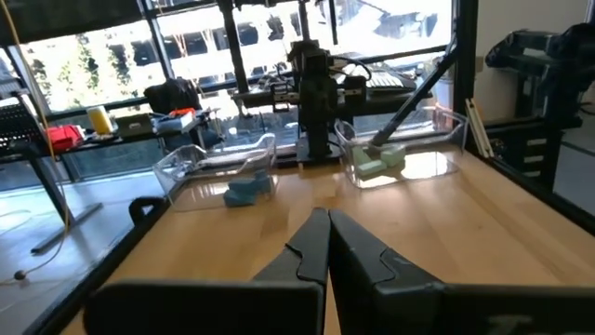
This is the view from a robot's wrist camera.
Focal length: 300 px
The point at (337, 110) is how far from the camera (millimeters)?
626 mm
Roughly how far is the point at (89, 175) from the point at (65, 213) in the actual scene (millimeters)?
983 mm
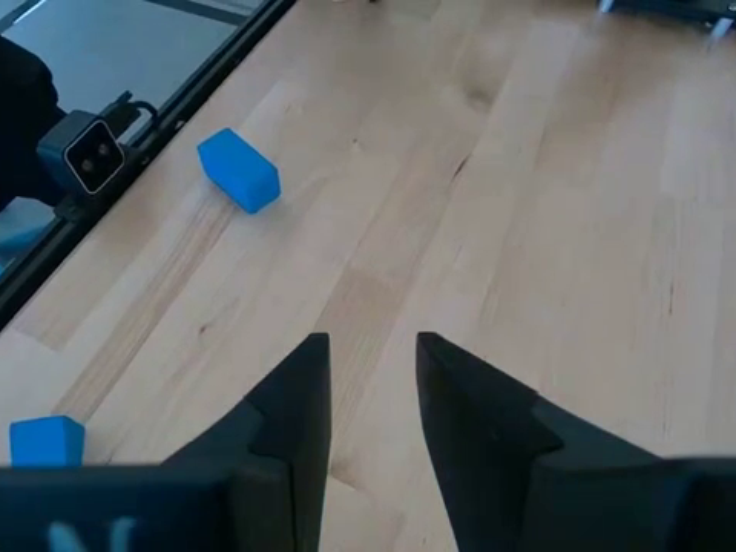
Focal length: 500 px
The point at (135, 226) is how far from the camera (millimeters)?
360 mm
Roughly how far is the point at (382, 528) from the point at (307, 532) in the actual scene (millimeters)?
217 mm
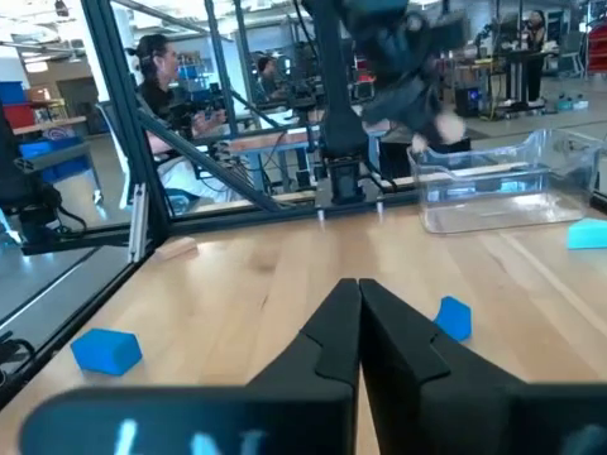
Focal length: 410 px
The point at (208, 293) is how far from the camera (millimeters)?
550 mm
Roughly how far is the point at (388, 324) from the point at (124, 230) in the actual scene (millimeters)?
851 mm
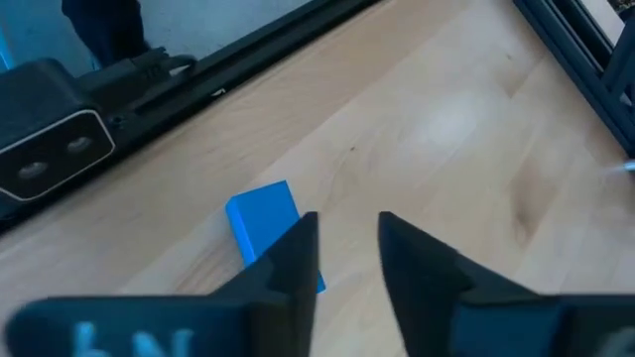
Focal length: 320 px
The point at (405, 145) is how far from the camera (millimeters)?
244 mm
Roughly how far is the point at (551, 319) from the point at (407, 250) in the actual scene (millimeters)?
42 mm
